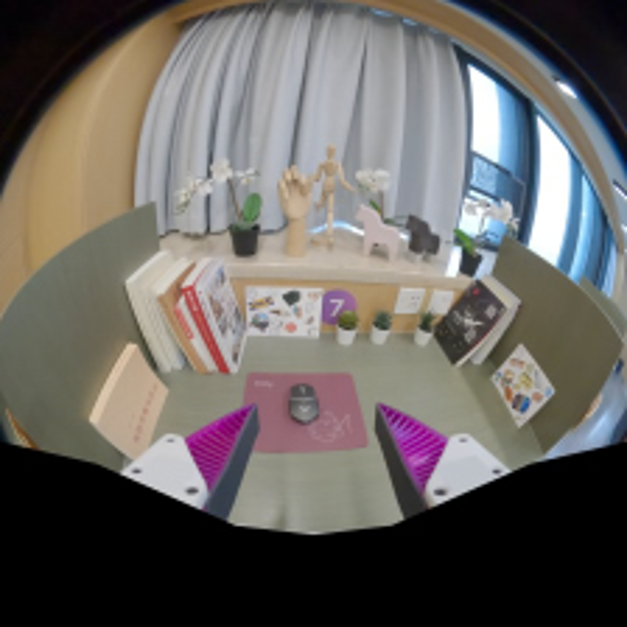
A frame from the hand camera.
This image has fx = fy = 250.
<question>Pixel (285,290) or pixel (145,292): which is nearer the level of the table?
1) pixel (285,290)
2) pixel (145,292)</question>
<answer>1)</answer>
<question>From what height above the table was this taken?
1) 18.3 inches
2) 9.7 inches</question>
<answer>1)</answer>
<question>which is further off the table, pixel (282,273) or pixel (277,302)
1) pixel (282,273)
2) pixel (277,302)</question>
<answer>1)</answer>
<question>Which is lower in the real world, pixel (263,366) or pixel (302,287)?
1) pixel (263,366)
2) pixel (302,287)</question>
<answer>1)</answer>
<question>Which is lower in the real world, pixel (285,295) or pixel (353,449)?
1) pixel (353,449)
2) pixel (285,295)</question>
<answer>1)</answer>
